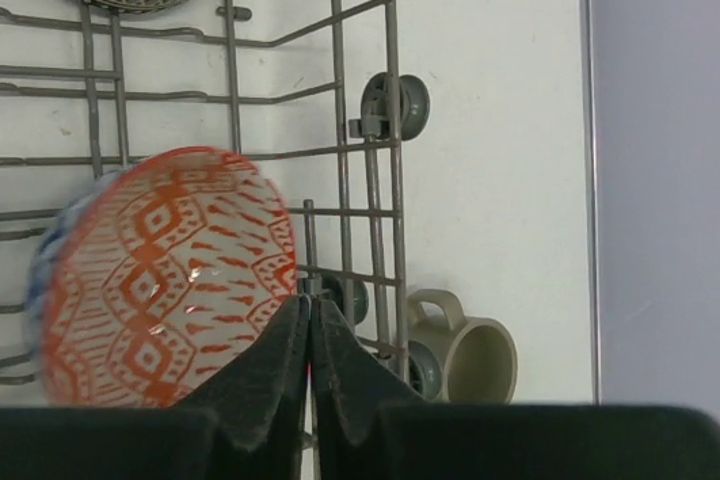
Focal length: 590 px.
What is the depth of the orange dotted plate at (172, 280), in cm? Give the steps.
True size ≈ 9.9 cm
Edges: (48, 386), (269, 183)
Apparent size = sqrt((269 - 48)^2 + (386 - 183)^2) = 300 px
Depth = focal length * true size / apparent size = 590 * 9.9 / 300 = 19.5 cm
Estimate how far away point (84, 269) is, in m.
0.194
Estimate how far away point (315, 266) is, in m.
0.314
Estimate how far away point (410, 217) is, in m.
0.375
